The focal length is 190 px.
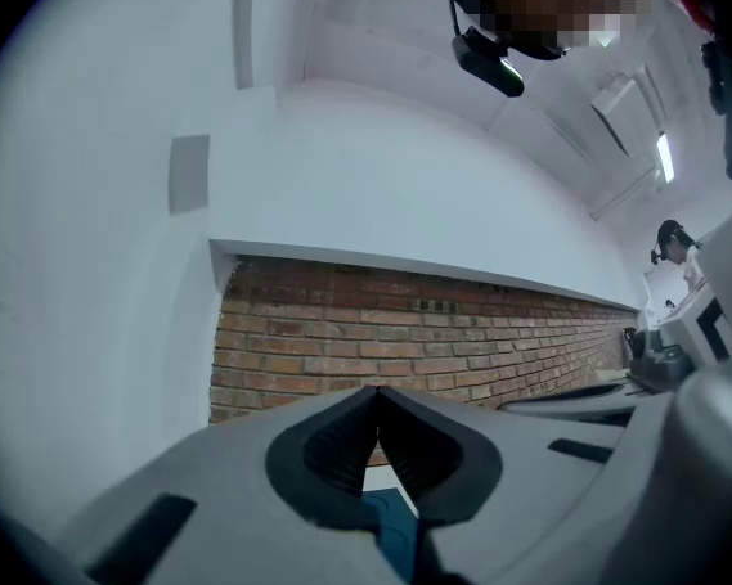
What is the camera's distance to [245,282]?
24.44 inches

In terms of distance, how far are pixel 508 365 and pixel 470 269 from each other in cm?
48.8

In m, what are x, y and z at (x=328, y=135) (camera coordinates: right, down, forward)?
(-0.180, -0.728, 0.749)

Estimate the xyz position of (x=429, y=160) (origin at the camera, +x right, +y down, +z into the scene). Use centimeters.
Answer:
(31.8, -68.5, 85.2)

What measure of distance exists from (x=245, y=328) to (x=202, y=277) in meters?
0.207

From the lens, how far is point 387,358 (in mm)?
631

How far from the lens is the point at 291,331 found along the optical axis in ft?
1.967

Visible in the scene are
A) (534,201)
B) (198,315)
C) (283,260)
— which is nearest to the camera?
(198,315)

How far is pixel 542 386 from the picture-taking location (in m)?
0.709

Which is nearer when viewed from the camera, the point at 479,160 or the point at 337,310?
the point at 337,310

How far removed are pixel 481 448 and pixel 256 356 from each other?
64.6 cm

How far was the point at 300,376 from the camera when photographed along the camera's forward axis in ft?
1.833

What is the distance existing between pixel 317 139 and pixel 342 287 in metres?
0.680

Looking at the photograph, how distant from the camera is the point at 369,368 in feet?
1.995

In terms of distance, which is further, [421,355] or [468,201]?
[468,201]

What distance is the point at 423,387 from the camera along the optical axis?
2.023 ft

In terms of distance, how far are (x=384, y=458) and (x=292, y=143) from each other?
1.235 m

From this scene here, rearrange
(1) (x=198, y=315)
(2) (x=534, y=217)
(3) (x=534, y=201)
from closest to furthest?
(1) (x=198, y=315) < (2) (x=534, y=217) < (3) (x=534, y=201)

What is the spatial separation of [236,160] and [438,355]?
106.7 cm

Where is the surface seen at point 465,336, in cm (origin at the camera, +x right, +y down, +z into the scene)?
(40.0, 17.8, 71.9)

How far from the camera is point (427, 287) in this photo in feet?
2.494

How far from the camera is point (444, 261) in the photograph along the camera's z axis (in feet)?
2.085

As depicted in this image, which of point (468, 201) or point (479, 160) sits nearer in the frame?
point (468, 201)
